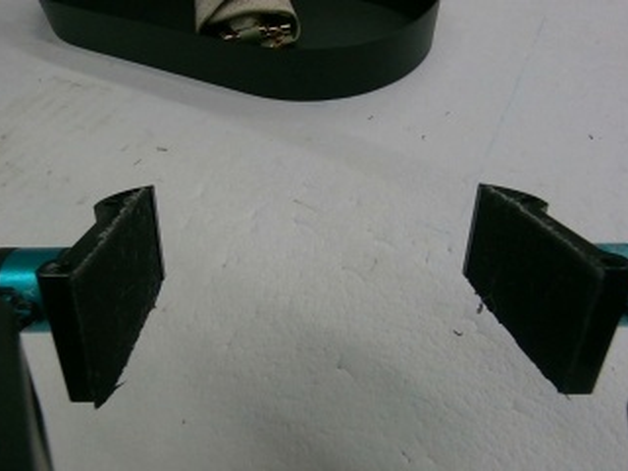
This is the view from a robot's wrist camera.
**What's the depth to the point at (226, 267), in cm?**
16.4 cm.

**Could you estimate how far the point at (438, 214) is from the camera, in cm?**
18.1 cm.

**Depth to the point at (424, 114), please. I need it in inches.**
8.8 in.

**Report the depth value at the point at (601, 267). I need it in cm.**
7.4 cm.

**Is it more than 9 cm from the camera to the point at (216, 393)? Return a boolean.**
True

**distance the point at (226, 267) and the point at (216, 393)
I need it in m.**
0.049 m.

